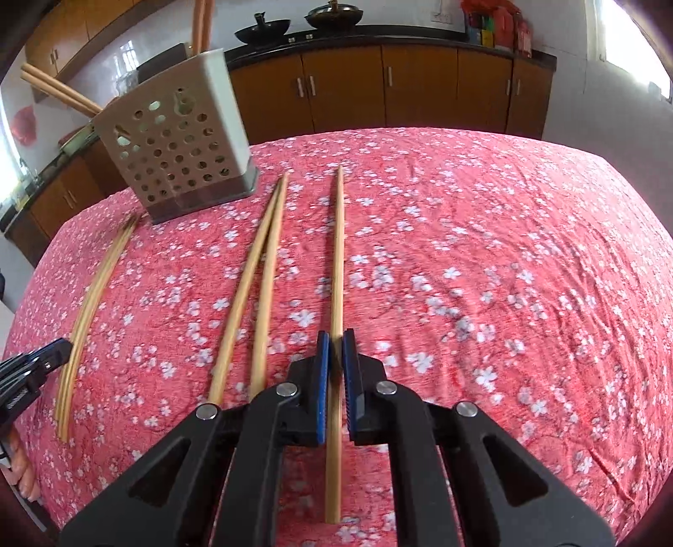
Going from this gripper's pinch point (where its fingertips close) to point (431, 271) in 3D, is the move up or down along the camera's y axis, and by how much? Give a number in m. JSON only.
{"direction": "up", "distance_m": 0.038}

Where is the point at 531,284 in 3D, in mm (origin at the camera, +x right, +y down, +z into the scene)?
(127, 7, 135)

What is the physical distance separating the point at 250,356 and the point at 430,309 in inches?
4.02

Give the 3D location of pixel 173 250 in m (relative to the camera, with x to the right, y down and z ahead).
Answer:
(-0.142, -0.020, 0.196)

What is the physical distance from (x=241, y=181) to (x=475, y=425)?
24.4cm

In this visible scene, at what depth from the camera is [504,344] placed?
11.6 cm

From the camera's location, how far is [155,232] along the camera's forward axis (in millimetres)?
222

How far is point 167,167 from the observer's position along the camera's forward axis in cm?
18.8

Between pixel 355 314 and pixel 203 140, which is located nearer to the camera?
pixel 355 314

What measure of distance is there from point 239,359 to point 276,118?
4.313 feet

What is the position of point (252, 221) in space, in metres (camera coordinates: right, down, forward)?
(-0.069, -0.043, 0.204)

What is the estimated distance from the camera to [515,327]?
0.394 feet

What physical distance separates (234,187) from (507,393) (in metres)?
0.261

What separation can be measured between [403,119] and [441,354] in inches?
55.09

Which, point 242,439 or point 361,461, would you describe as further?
point 361,461

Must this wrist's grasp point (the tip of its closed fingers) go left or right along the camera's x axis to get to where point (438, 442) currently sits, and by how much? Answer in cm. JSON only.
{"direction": "right", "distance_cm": 3.1}

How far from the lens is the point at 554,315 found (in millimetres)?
118

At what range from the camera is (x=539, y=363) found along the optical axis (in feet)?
0.342

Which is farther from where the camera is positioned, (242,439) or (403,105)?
(403,105)

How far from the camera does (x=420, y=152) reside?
25.2cm

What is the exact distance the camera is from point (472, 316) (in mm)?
129

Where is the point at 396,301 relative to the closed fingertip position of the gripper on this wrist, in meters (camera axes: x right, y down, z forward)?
(0.033, -0.021, 0.013)

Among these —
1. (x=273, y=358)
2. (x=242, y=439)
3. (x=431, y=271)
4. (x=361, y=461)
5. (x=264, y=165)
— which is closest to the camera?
(x=242, y=439)

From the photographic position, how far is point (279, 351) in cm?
13.1

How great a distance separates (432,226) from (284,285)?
0.112 meters

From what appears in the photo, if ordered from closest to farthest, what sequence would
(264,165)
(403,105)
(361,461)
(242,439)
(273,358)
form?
(242,439)
(361,461)
(273,358)
(264,165)
(403,105)

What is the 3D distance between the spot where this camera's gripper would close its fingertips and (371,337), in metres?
0.018
